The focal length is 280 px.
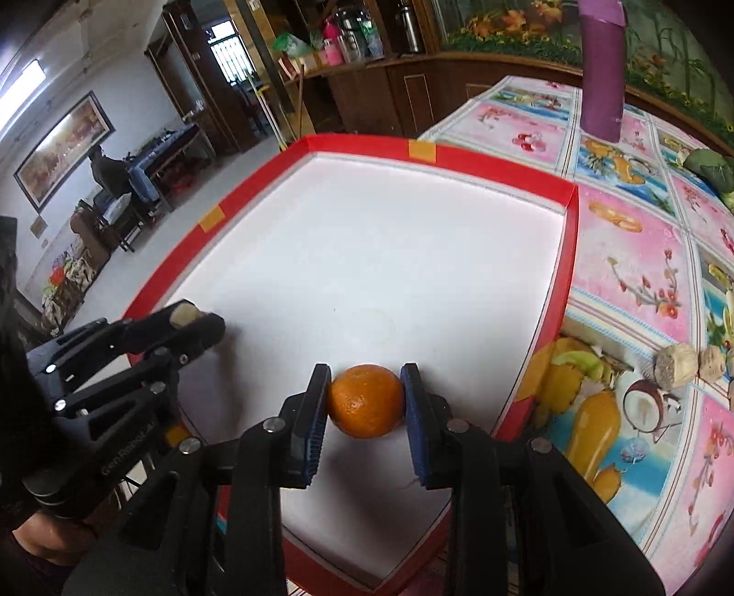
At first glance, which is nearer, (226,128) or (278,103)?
(278,103)

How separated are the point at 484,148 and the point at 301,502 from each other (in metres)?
0.322

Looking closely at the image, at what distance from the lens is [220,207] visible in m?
0.221

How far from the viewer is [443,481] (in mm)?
62

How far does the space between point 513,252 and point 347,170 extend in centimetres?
16.5

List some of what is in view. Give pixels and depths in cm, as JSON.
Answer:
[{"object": "round orange citrus", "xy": [366, 401], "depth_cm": 9.6}]

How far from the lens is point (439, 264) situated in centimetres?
16.1

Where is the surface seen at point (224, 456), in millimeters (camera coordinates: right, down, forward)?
(-40, 44, 65)

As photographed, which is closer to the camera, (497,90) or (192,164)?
(497,90)

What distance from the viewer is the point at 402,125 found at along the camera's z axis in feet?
4.093

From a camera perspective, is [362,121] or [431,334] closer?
[431,334]

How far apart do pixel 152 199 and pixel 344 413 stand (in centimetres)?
358.1

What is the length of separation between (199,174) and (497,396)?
4155 mm

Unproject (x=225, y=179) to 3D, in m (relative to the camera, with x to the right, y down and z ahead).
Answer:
(-1.458, -1.300, 2.542)

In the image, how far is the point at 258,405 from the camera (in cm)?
13.8

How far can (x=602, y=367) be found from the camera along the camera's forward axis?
0.348 feet

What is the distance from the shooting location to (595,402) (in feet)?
0.322

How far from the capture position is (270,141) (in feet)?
9.441
